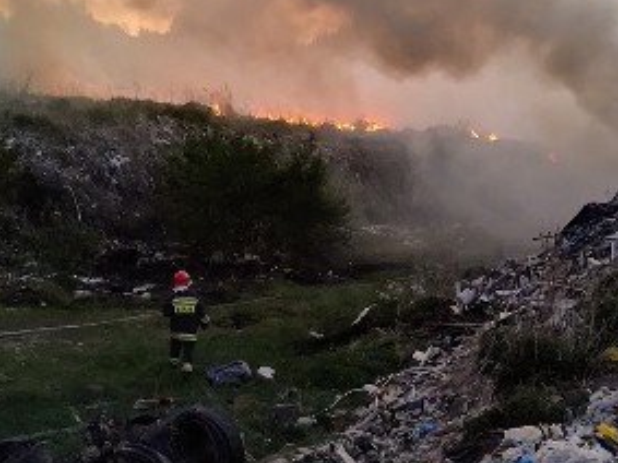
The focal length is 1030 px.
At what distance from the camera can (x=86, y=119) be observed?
961 inches

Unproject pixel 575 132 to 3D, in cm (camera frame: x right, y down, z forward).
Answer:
(672, -251, 2578)

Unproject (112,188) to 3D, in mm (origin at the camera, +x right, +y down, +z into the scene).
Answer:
(-4227, -912, 22719)

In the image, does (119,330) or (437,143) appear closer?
(119,330)

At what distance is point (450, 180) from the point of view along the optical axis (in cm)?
2838

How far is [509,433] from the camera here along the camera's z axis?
7233mm

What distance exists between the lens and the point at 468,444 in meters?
7.77

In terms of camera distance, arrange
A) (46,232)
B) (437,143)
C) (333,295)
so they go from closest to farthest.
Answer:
(333,295), (46,232), (437,143)

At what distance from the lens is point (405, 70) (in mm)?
26011

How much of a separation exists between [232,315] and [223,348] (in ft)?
7.30

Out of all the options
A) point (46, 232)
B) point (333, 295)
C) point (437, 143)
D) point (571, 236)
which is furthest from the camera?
point (437, 143)

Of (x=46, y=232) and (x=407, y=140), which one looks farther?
(x=407, y=140)

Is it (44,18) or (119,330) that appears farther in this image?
(44,18)

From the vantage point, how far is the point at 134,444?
793cm

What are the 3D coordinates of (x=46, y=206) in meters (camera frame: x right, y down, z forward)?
(-5.26, -0.50, 21.25)

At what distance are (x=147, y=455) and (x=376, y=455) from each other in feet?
7.02

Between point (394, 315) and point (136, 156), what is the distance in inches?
476

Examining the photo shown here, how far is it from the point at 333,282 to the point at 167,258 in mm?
3388

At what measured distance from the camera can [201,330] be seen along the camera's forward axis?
13934 millimetres

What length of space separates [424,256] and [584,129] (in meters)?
6.49

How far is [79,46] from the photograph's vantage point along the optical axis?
34348 mm

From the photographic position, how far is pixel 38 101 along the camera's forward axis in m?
25.4

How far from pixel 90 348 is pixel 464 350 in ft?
15.9
